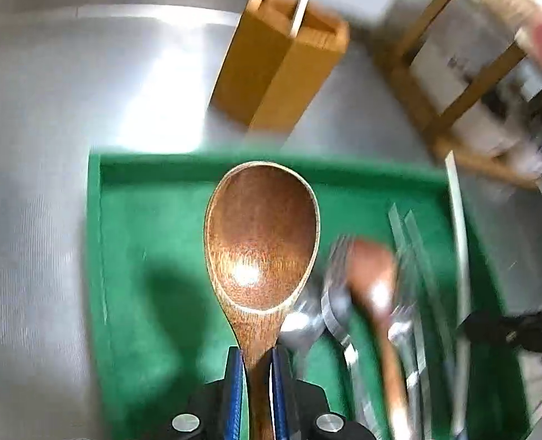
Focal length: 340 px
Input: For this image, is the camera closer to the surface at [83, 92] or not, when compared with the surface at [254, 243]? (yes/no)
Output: No.
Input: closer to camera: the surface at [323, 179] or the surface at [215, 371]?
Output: The surface at [215, 371].
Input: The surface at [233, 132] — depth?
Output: 279 millimetres.
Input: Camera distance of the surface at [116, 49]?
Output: 283 millimetres.
